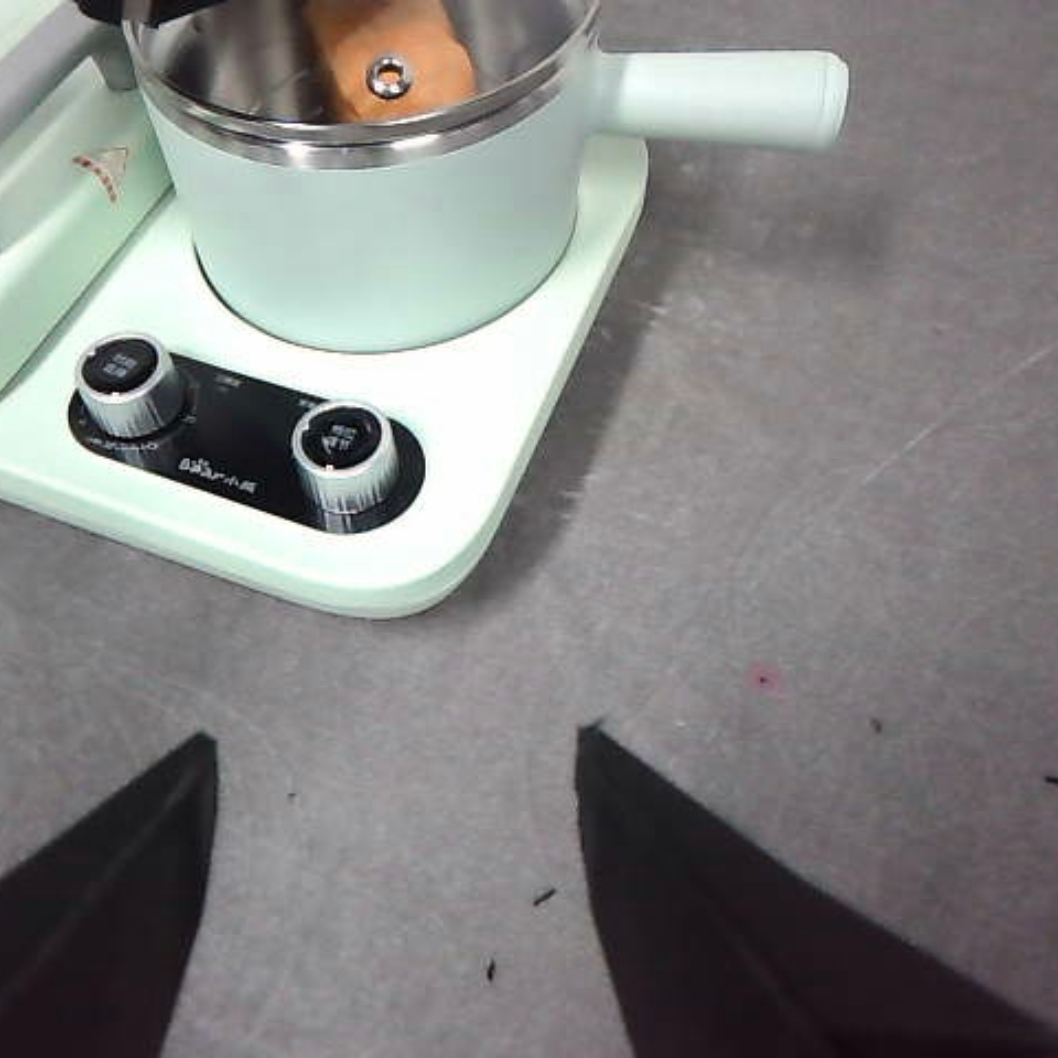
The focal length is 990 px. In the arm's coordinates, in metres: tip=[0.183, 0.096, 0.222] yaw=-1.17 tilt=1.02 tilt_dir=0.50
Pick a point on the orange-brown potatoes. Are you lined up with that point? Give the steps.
Orange-brown potatoes: pixel (369, 49)
Spot straight below the gripper: (495, 1054)
Offset right in the image ≈ -0.017 m
Offset up in the image ≈ 0.269 m
Image right, in the arm's axes = (cos(yaw), sin(yaw)) = (cos(-1.17), sin(-1.17)) = (0.390, -0.921)
Image up, in the arm's axes = (-sin(yaw), cos(yaw)) = (0.921, 0.390)
Move = offset right × image right + offset up × image up = -0.017 × (0.390, -0.921) + 0.269 × (0.921, 0.390) = (0.241, 0.121) m
Target = tip + move = (0.183, 0.096) + (0.241, 0.121) = (0.424, 0.217) m
Distance to move = √(0.241² + 0.121²) = 0.270 m
Lined up (within 0.02 m)? 0.270 ≥ 0.02, so no
